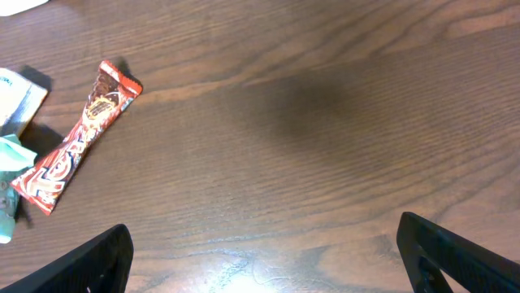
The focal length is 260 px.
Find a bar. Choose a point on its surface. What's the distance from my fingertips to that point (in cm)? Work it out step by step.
Where the fingertips would meet: pixel (257, 242), depth ≈ 9.5 cm
Bar: pixel (77, 146), depth ≈ 28.6 cm
Forward = object depth - fingertip depth = 28.6 - 9.5 = 19.1 cm
Right of the fingertips ≈ -19.7 cm
Down from the fingertips ≈ -3.3 cm
Total distance = √(forward² + right² + down²) = √(19.1² + (-19.7)² + (-3.3)²) = 27.6 cm
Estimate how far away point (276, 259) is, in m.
0.255
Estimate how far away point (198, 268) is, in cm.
26.2
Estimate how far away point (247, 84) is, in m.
0.297
